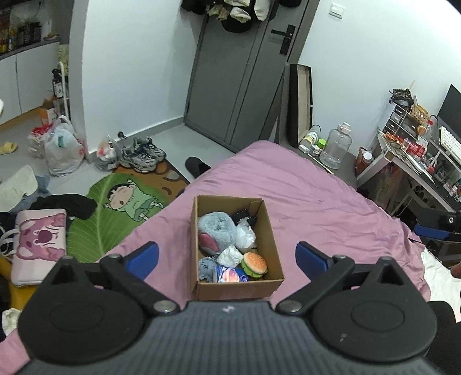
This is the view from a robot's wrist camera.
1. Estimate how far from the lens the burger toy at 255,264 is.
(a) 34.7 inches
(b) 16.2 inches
(b) 16.2 inches
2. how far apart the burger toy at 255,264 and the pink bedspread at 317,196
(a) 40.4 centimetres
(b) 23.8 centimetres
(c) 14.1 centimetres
(a) 40.4 centimetres
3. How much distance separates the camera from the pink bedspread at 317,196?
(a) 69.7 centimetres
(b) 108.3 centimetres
(a) 69.7 centimetres
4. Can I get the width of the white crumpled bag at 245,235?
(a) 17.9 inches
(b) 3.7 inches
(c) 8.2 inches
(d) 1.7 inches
(d) 1.7 inches
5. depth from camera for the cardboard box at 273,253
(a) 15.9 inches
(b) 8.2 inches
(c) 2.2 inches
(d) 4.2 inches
(a) 15.9 inches
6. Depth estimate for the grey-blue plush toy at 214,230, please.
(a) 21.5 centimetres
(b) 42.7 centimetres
(b) 42.7 centimetres
